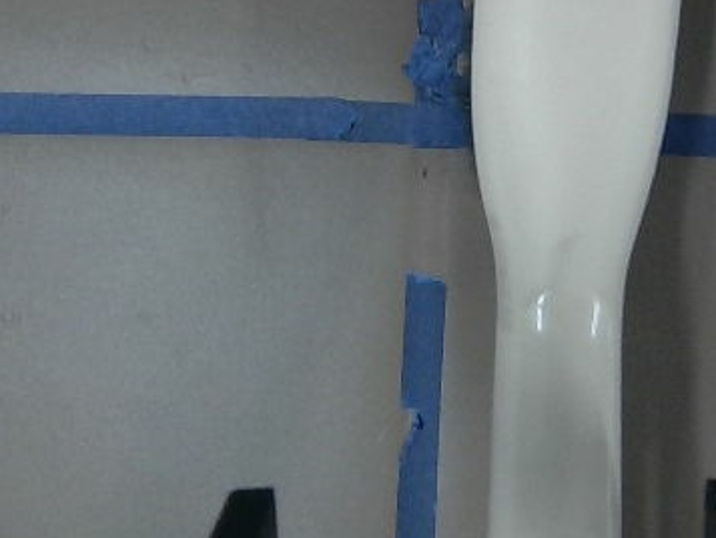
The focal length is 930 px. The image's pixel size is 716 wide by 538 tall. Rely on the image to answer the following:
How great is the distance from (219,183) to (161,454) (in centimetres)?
6.9

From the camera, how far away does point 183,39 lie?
8.80 inches

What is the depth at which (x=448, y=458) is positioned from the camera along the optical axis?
0.232 metres

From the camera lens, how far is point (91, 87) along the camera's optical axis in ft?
0.746

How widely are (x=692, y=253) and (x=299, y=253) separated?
0.310 feet

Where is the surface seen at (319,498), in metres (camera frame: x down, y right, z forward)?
(0.057, -0.009, 0.238)

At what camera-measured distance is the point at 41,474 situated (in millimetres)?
245

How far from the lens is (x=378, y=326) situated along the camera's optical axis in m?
0.230

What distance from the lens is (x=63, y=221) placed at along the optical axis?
0.234 metres

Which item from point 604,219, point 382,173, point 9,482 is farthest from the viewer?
point 9,482

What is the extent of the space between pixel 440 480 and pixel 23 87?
0.458 ft

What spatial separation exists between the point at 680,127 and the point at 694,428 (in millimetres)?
73

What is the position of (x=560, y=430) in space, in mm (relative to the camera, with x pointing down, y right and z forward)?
(31, 39, 181)

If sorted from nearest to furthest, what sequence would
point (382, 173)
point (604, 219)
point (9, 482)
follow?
point (604, 219)
point (382, 173)
point (9, 482)

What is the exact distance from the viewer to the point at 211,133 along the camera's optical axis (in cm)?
22.6

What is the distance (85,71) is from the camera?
227mm

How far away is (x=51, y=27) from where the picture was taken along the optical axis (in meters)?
0.226

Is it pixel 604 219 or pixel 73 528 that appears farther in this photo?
pixel 73 528

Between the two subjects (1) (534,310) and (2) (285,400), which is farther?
(2) (285,400)

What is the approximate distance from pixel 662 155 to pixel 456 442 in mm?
85

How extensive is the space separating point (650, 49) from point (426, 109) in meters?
0.064

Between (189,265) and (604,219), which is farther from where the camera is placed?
(189,265)

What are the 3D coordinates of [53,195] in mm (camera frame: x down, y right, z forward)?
(-18, -74, 233)
